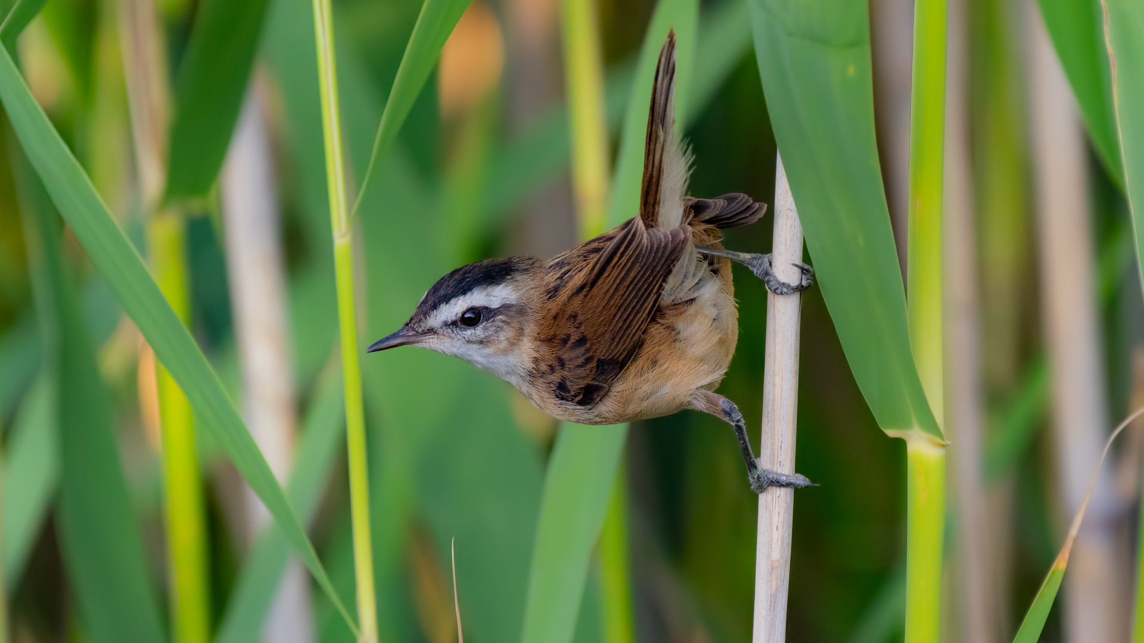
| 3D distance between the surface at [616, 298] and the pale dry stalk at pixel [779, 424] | 5.6 centimeters |
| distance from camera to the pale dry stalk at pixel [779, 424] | 25.4 centimeters |
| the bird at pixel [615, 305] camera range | 28.9 centimeters |
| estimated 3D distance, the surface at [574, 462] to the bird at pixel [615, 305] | 4.2 centimeters |
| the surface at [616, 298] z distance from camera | 28.8 centimeters |
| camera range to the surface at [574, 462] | 27.1 centimeters |
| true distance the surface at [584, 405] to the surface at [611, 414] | 1.0 centimeters |
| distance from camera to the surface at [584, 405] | 28.6 centimeters |
